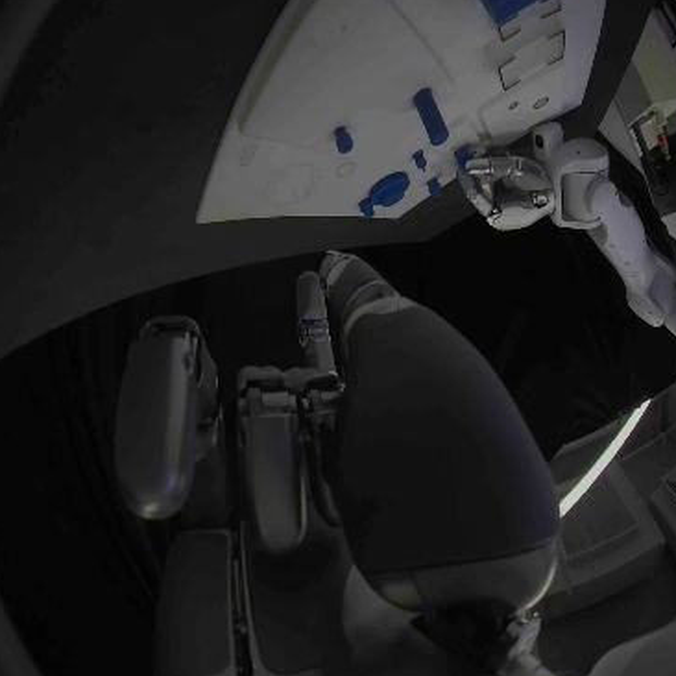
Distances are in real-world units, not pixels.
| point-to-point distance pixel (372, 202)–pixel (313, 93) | 21.4 centimetres |
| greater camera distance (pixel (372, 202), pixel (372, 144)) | pixel (372, 202) |
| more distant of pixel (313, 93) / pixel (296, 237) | pixel (296, 237) |
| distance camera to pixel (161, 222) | 19.8 centimetres |
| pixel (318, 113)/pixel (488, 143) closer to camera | pixel (318, 113) |
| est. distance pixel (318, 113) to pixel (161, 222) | 16.7 centimetres |
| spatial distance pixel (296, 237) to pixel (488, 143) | 31.6 centimetres |
